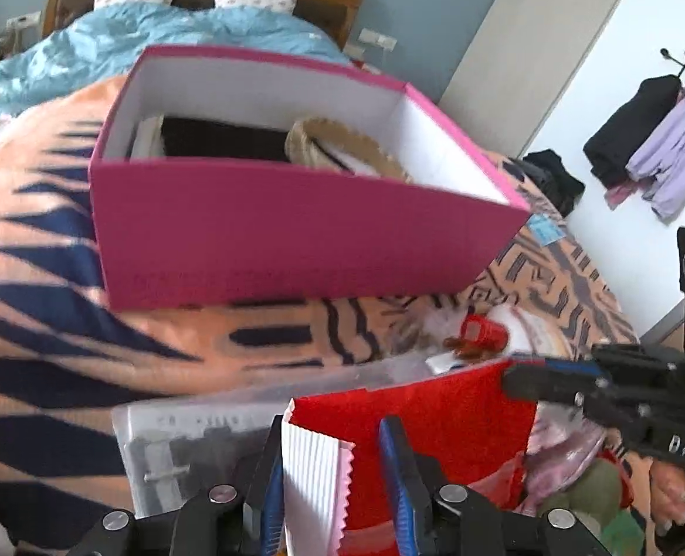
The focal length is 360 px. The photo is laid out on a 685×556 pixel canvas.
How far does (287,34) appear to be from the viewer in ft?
4.279

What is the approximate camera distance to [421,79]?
84.65 inches

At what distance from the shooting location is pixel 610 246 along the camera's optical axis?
1.284 m

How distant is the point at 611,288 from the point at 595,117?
82.5 centimetres

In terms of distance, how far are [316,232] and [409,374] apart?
0.292 ft

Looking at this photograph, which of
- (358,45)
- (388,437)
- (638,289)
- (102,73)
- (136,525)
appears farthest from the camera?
(358,45)

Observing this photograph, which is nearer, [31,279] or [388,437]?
[388,437]

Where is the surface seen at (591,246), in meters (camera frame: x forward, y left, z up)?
(1.376, -1.135, 0.187)

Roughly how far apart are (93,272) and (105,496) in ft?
0.453

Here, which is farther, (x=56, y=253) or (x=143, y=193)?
(x=56, y=253)

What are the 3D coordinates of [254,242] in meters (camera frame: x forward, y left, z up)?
(0.184, 0.045, 0.019)

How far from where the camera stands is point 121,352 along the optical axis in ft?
0.556

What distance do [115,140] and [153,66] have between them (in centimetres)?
15.6

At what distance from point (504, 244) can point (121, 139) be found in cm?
28.5

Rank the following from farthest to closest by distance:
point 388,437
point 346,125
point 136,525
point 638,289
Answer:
point 638,289
point 346,125
point 388,437
point 136,525

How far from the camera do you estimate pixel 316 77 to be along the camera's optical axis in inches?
13.24

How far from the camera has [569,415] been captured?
163 mm

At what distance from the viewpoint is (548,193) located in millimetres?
1411

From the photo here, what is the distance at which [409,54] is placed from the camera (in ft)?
6.530

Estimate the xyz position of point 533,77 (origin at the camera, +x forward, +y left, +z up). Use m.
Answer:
(1.599, -1.046, 1.170)

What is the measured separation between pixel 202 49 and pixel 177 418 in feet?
1.058

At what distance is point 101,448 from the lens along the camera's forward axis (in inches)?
5.24
